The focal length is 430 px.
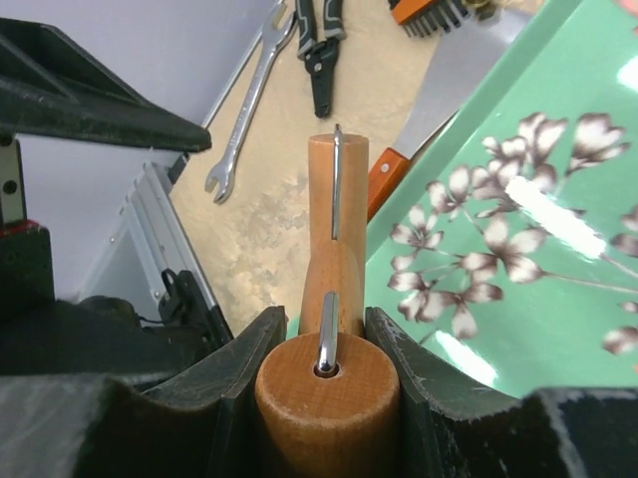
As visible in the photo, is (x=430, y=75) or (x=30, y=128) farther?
(x=430, y=75)

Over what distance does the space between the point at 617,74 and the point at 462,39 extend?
113 millimetres

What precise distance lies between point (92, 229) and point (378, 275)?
0.492m

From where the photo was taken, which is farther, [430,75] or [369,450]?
[430,75]

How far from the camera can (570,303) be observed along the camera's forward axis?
0.800 feet

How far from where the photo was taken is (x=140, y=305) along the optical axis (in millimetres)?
575

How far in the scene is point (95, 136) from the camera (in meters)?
0.131

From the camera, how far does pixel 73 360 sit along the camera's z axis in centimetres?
17.1

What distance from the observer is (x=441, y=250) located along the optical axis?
30.4cm

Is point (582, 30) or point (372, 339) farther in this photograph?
point (582, 30)

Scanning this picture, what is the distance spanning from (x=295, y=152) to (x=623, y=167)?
0.273 m

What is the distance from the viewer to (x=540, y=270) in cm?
25.7

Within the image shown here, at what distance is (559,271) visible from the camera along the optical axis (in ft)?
0.820

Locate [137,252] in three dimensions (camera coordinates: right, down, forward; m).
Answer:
(-0.247, 0.019, 0.596)

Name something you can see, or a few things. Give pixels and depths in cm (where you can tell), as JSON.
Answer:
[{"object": "brush", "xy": [430, 11]}, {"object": "wrench", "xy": [248, 111], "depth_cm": 47.7}, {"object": "wooden roller", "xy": [326, 393], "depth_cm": 8.4}]

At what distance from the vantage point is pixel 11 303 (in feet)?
0.616

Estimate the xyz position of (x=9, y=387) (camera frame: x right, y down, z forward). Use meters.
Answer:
(-0.024, 0.012, 0.034)

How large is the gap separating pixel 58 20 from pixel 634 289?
1.808ft
